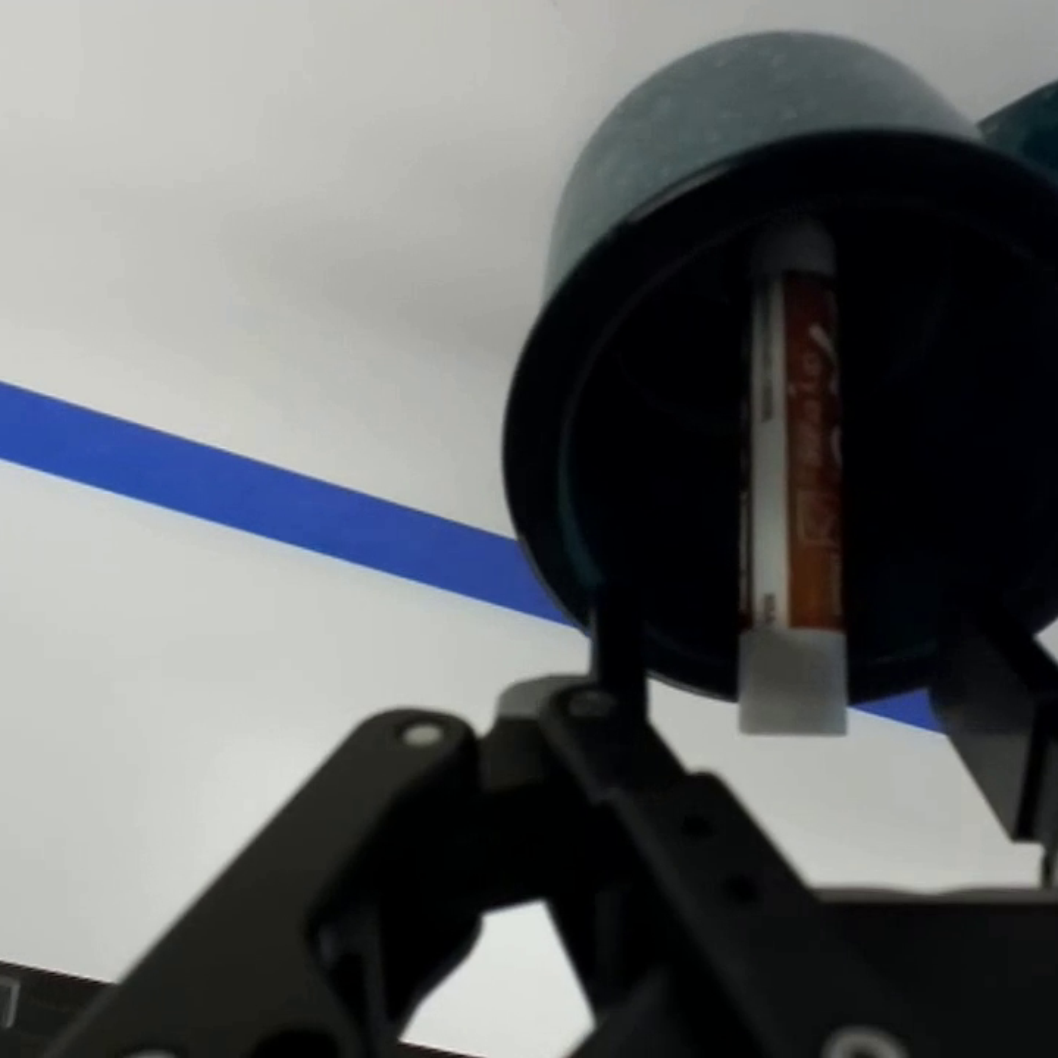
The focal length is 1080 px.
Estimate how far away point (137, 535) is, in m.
0.285
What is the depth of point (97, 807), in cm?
35.0
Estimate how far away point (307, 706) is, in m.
0.322
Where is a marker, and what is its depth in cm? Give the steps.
Pixel: (792, 456)
Edge pixels: (792, 234), (792, 735)
Apparent size = 735 - 234 = 501 px
Real size: about 8.9 cm
Depth = focal length * real size / apparent size = 1080 * 8.9 / 501 = 19.2 cm
